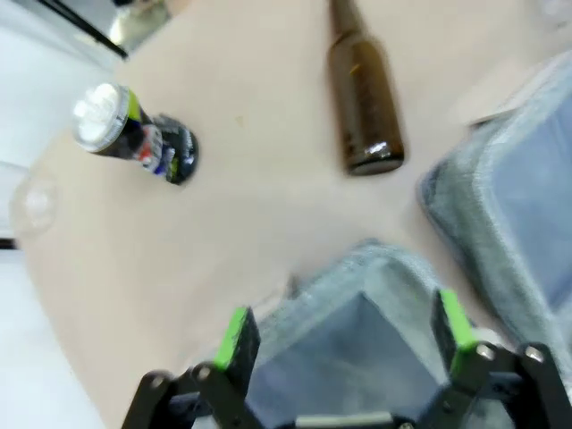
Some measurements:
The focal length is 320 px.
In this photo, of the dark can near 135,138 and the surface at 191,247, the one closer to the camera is the dark can near 135,138.
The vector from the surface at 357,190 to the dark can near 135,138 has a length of 0.195 metres.
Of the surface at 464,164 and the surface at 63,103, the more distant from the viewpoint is the surface at 63,103.
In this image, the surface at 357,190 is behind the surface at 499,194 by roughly 0.060 metres.
